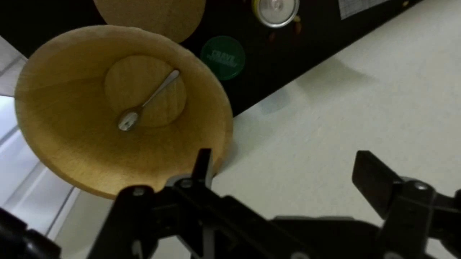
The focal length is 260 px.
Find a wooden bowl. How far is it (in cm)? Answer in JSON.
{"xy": [95, 71], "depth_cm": 46.3}
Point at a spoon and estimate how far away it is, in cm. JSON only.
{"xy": [130, 115], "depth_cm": 53.2}
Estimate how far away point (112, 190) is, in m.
0.47
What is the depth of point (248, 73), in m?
0.54
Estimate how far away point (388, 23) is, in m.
0.51
